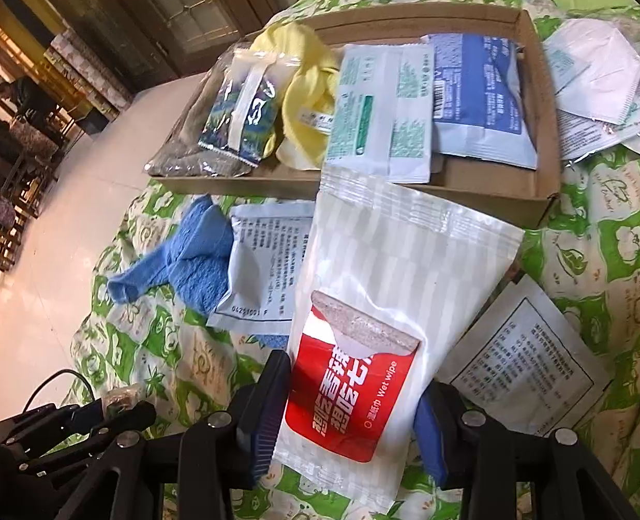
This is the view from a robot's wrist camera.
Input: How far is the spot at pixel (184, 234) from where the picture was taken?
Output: 7.1 inches
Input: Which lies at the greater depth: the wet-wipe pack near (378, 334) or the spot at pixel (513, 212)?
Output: the spot at pixel (513, 212)
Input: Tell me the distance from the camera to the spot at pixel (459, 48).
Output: 6.8 inches
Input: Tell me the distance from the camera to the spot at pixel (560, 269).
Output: 5.6 inches
